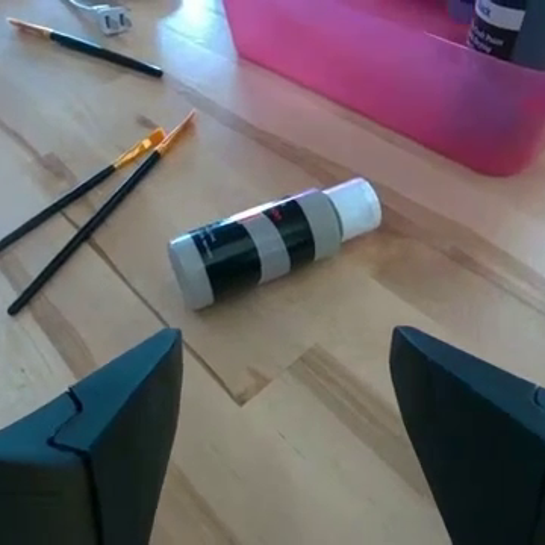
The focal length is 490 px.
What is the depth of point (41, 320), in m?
0.234
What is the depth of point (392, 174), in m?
0.279
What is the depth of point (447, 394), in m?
0.085
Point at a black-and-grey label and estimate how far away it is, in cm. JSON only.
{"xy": [501, 29], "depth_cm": 23.8}
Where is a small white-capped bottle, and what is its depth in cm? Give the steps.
Pixel: (252, 247)
Edges: (176, 277), (377, 197)
Apparent size = sqrt((377 - 176)^2 + (277 - 197)^2) = 216 px
Physical size: about 10.1 cm
Distance from the camera = focal length * physical size / apparent size = 490 * 10.1 / 216 = 22.9 cm
